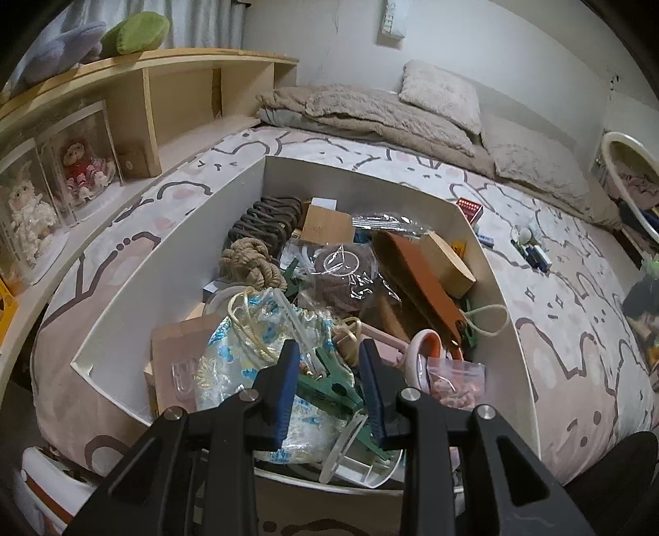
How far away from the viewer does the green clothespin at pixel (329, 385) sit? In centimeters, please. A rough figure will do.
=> 14 centimeters
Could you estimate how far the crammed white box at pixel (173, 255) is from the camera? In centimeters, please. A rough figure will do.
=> 16 centimeters
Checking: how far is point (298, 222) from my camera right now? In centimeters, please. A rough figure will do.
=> 29 centimeters
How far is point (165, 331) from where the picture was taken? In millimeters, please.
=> 149 millimeters
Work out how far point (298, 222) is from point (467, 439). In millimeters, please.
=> 267 millimeters
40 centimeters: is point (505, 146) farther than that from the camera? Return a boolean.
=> true
